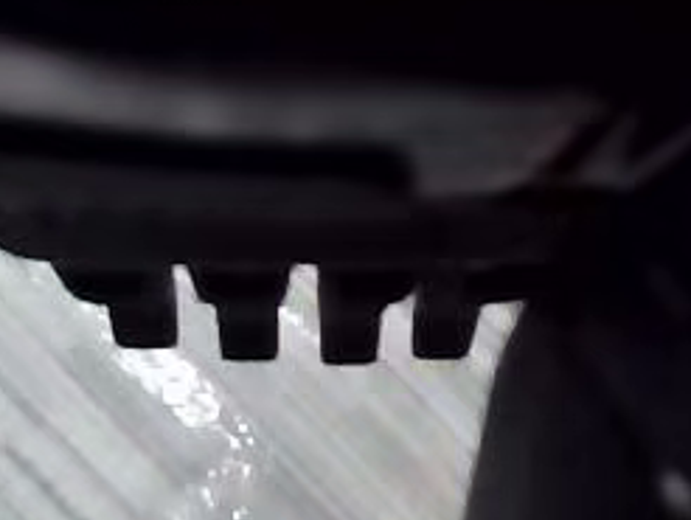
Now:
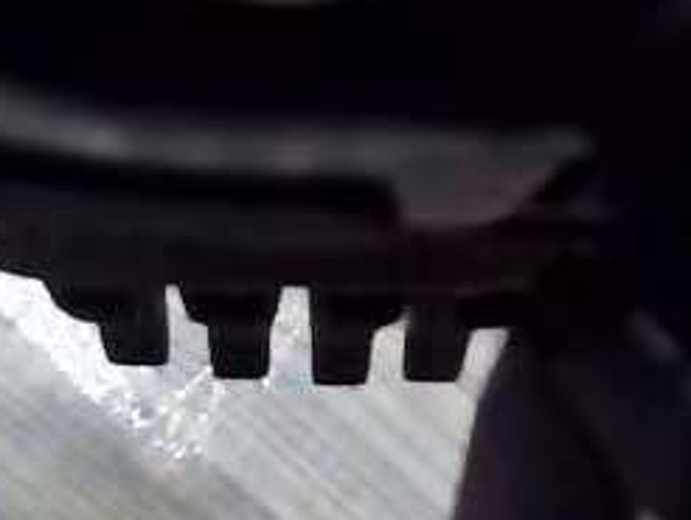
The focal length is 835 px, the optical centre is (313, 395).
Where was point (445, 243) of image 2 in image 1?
on the gripper
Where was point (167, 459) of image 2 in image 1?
out of view
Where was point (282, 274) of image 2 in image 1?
on the gripper
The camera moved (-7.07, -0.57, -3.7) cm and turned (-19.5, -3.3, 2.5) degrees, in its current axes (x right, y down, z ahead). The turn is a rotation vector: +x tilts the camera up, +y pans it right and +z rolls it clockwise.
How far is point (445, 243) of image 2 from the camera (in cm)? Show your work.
In image 1: it moves with the camera, so can't triangulate
Depth ≈ 6.2 cm
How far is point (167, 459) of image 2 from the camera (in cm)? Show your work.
In image 1: out of view, so can't triangulate
Depth ≈ 66.6 cm
